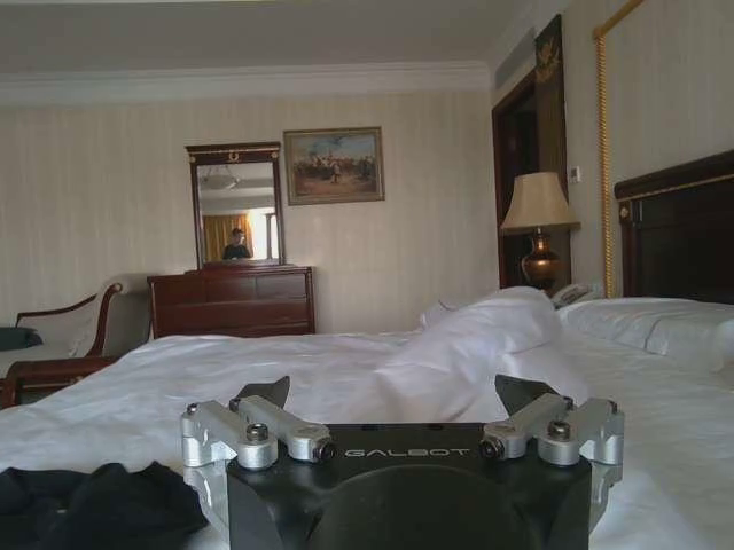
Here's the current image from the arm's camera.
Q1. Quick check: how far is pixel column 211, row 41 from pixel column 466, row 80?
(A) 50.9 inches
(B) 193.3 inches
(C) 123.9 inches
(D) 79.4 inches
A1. (D) 79.4 inches

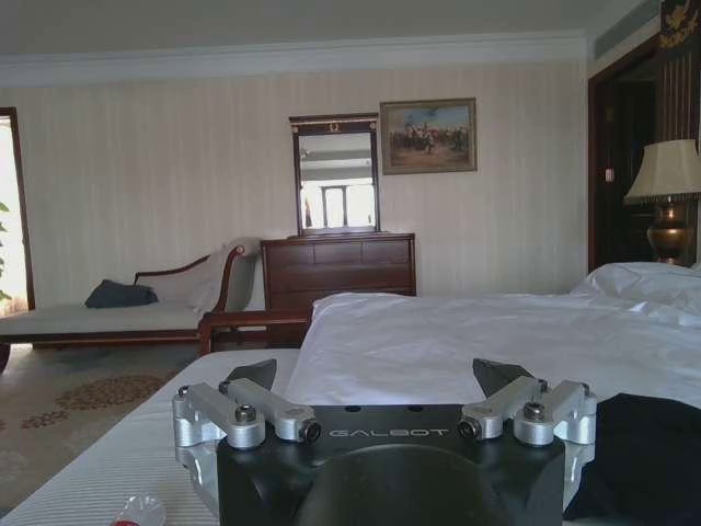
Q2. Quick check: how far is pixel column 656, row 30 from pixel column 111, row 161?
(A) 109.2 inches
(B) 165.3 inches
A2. (B) 165.3 inches

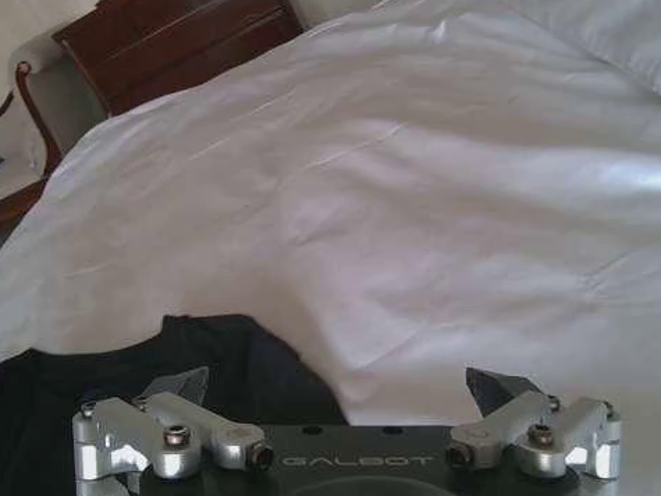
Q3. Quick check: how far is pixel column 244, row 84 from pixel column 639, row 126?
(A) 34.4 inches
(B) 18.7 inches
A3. (A) 34.4 inches

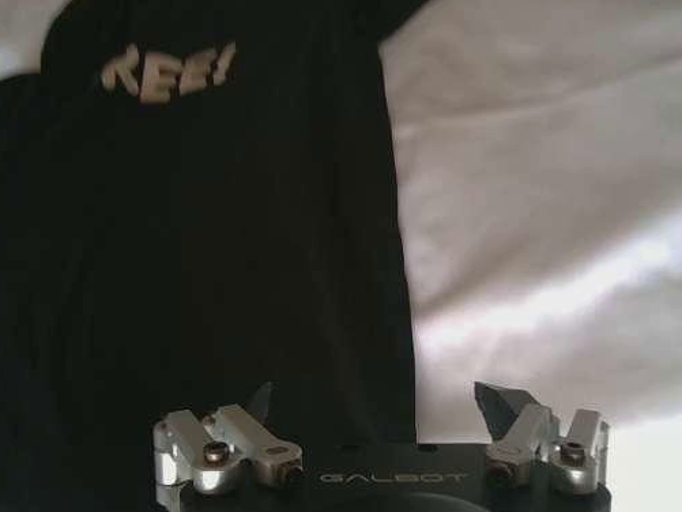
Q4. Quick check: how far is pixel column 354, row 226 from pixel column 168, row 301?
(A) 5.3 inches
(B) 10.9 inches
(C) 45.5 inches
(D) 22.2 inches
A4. (A) 5.3 inches

